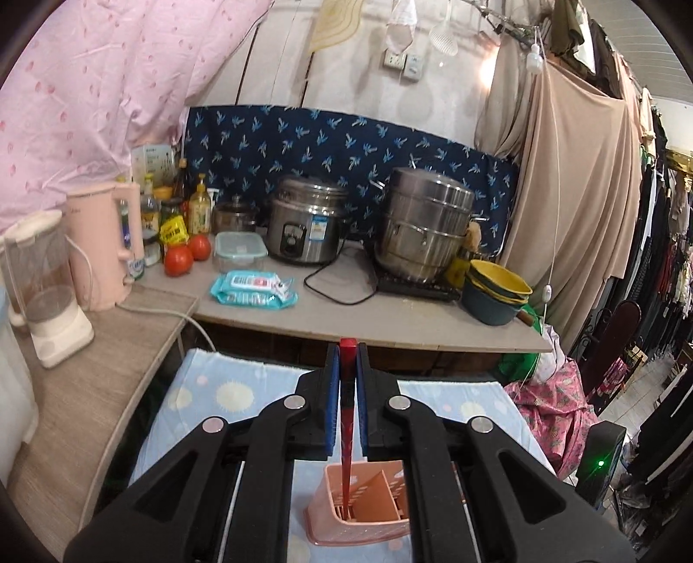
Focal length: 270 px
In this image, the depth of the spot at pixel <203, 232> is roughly 822 millimeters.
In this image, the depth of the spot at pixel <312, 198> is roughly 743 millimeters.
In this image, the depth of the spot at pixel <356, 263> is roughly 952 millimeters.
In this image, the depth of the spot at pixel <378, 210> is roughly 1067 millimeters.
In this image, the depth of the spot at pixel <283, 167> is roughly 950 millimeters.
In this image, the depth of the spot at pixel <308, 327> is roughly 564 millimeters.
